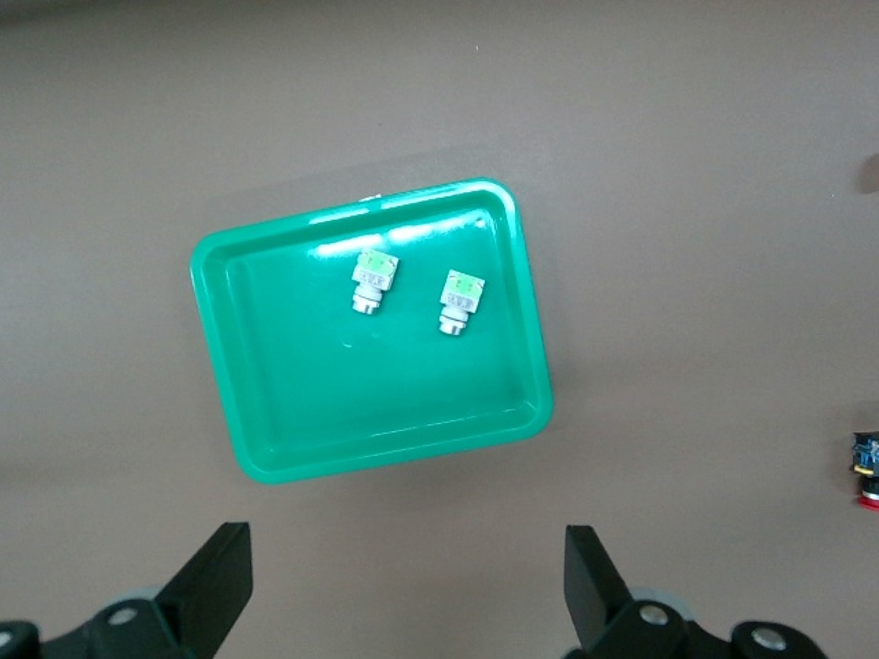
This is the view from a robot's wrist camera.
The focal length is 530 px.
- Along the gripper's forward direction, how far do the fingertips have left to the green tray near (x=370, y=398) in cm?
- 40.4 cm
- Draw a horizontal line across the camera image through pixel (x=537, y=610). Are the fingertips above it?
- Yes
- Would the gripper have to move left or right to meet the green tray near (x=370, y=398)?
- Left
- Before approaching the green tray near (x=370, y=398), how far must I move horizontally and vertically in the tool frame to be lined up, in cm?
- Left: 6.9 cm, down: 4.1 cm
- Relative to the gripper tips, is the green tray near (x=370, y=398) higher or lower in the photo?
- Higher
